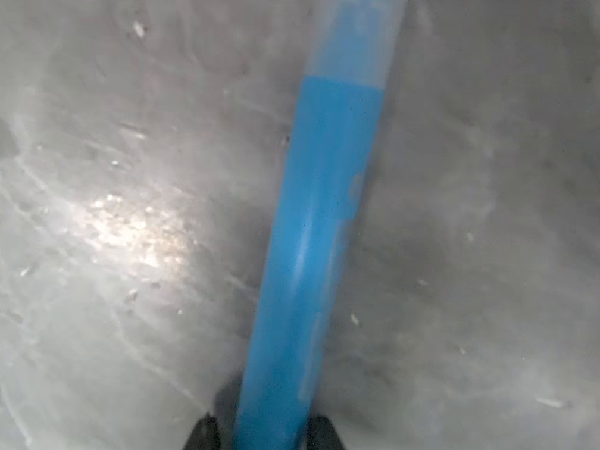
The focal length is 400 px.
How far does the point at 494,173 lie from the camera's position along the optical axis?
8.6cm

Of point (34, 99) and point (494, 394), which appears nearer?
point (34, 99)

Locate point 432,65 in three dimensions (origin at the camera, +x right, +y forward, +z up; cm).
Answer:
(2.5, 8.0, 2.9)

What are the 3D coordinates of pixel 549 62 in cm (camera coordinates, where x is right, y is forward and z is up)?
(4.7, 8.0, 2.9)

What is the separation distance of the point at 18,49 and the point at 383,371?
103 mm

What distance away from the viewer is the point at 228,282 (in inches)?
3.54

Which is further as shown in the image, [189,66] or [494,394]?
[494,394]

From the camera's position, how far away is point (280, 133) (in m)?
0.082

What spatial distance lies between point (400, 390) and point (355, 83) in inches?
2.64

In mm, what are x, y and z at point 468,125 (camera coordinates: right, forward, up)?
(33, 83, 19)

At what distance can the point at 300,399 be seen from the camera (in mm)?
88

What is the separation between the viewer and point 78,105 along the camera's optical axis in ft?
0.257

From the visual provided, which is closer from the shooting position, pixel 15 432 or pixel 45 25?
pixel 45 25

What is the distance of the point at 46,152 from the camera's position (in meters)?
0.081

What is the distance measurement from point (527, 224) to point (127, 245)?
8.5 cm

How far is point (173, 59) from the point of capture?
0.077m

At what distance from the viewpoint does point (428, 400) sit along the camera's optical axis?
0.100m

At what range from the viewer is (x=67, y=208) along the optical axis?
0.084 meters

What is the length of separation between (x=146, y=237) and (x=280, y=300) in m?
0.033

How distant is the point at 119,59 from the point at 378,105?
2.03 inches
